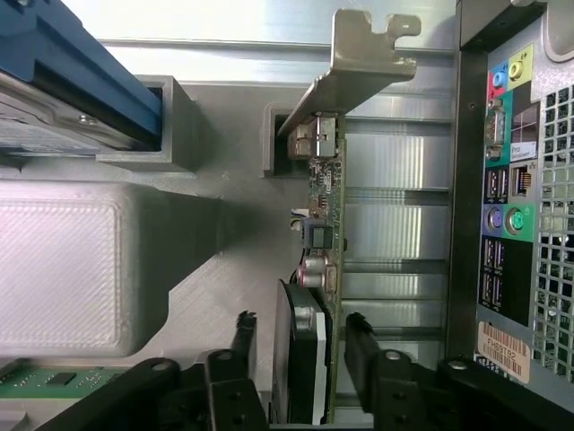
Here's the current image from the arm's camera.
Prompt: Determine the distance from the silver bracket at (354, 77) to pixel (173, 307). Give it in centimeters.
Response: 16.1 centimeters

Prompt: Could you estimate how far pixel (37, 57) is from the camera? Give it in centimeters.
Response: 7.7 centimeters

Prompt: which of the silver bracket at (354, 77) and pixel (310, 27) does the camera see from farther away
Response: pixel (310, 27)

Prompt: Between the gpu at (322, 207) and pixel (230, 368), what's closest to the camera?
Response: pixel (230, 368)

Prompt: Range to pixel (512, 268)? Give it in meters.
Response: 0.161 meters

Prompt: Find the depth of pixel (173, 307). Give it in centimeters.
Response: 19.5 centimeters

